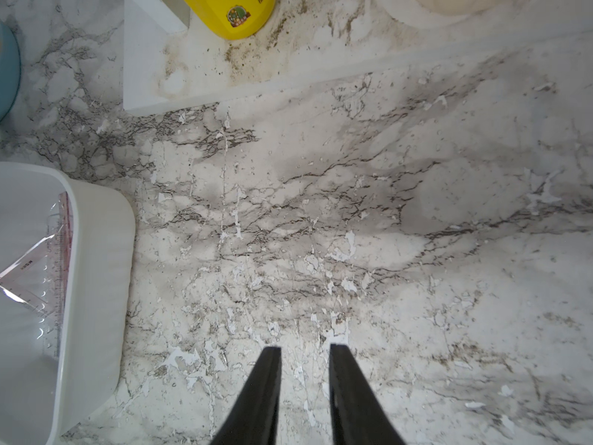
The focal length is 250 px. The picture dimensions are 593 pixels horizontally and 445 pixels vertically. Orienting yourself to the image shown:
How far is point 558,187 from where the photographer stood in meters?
0.160

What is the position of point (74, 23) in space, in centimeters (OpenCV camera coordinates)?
(-27.7, -23.1, 31.1)

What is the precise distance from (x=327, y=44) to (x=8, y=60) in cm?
43.3

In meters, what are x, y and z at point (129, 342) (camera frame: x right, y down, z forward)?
(-0.183, 0.122, 0.274)

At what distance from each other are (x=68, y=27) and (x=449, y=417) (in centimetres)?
55.2

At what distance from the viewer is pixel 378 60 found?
185mm

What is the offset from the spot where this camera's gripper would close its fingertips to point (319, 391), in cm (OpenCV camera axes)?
(1.8, 8.1, 11.2)

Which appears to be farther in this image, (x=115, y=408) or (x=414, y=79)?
(x=115, y=408)

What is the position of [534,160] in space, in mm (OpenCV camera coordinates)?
(159, -39, 164)

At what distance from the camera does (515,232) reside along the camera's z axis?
167 millimetres

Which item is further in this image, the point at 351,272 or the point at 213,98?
the point at 213,98

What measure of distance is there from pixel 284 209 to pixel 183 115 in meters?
0.146

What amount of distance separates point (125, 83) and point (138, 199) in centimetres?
11.4

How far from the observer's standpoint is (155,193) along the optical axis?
26.6cm

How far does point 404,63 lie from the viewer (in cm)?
18.7

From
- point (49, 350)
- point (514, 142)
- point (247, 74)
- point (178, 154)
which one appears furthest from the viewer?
point (49, 350)

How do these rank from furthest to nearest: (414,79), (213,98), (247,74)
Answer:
(213,98), (247,74), (414,79)

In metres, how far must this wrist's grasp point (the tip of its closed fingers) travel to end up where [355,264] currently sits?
0.116

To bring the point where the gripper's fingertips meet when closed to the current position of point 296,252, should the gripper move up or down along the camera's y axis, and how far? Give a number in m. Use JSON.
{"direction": "up", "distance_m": 0.026}

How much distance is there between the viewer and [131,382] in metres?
0.272

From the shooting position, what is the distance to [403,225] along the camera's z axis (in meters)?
0.189

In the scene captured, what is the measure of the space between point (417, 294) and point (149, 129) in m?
0.300

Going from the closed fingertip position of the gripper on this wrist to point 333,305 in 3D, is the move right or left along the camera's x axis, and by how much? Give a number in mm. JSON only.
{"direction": "right", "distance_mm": 29}

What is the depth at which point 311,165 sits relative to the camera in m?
0.213

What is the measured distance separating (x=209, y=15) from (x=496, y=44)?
206 mm

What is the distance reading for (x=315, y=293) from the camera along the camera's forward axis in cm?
21.0

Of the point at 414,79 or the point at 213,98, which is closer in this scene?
the point at 414,79
